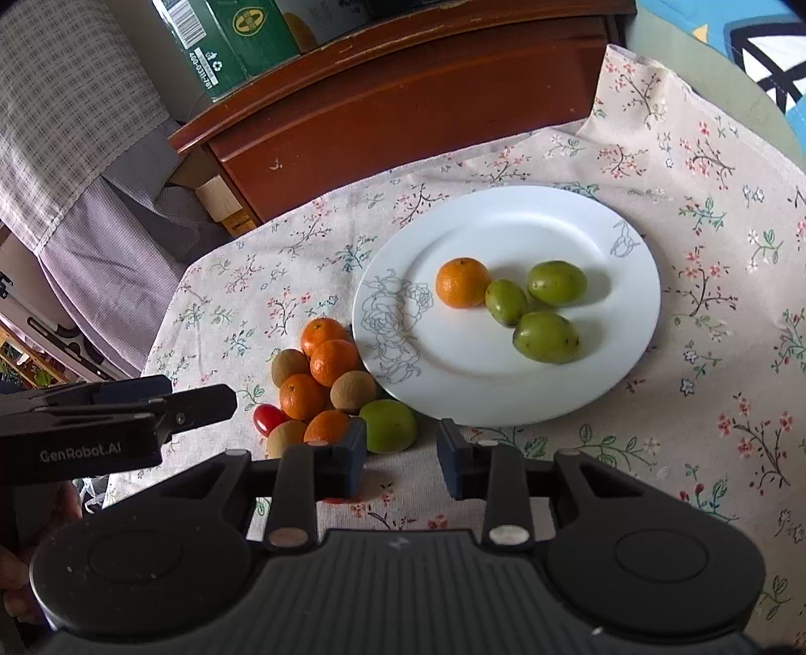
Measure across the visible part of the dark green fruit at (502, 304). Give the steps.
Actual size ≈ 2.3 cm
Edges: (492, 315), (520, 287)
Size in pixels = √((520 - 492)² + (315 - 287)²) = 40 px
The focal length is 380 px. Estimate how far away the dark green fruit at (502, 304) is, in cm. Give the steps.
Distance from the camera = focal length · actual size / size in pixels = 380 · 2.3 / 40 = 21.8 cm
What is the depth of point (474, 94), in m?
0.300
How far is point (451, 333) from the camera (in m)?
0.232
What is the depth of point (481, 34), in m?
0.246
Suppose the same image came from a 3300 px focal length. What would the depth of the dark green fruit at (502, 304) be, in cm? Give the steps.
Distance from the camera = focal length · actual size / size in pixels = 3300 · 2.3 / 40 = 189.7 cm
